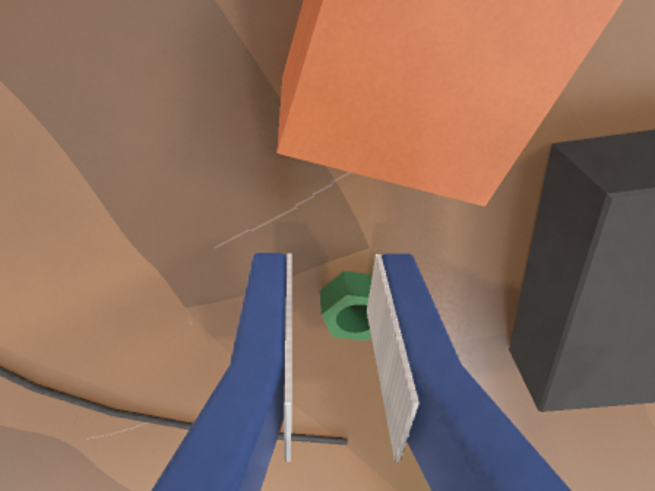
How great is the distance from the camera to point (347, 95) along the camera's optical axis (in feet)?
0.195

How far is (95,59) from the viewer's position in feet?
0.284

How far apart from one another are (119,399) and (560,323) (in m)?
0.161

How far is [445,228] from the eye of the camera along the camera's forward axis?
125 millimetres

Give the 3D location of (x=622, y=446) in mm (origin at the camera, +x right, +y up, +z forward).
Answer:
(133, -90, 216)

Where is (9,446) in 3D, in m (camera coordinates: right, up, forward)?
(-0.146, -0.090, 0.193)

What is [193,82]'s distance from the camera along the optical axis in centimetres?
9.2

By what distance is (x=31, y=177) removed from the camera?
104 mm

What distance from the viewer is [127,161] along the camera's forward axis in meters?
0.103

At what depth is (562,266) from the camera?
11.4 cm

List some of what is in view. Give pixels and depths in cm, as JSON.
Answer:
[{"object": "nut", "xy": [341, 297], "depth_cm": 12.7}, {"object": "box", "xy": [642, 266], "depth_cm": 10.4}, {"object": "cube", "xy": [434, 38], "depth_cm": 5.5}]

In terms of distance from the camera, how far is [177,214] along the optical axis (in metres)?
0.115
